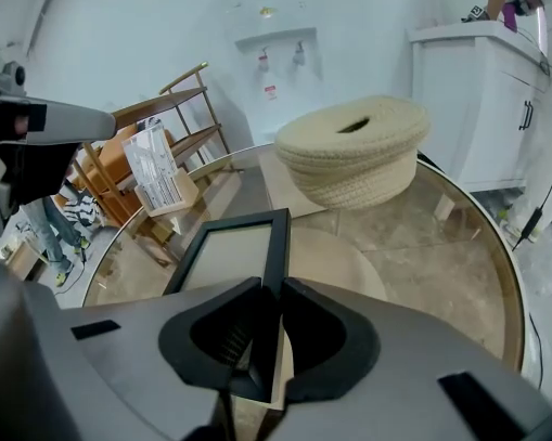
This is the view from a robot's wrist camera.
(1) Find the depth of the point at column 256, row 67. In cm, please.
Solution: Approximately 36.4 cm.
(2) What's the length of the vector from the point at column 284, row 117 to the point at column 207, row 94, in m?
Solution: Looks like 0.666 m.
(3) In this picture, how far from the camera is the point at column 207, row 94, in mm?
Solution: 771 mm or so.
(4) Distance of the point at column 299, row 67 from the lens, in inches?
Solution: Approximately 14.6 in.
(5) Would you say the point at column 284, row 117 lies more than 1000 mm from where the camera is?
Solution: no
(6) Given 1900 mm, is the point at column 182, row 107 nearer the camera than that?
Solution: yes
